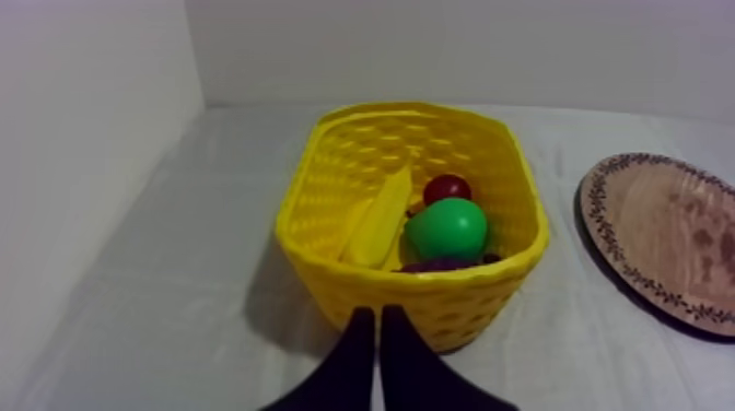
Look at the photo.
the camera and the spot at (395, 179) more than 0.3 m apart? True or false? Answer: true
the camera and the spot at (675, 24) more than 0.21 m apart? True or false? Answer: true
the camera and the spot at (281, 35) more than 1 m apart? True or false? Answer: false
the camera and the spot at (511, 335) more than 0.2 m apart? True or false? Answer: true
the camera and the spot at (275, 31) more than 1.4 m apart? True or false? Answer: false
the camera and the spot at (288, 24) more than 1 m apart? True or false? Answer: false
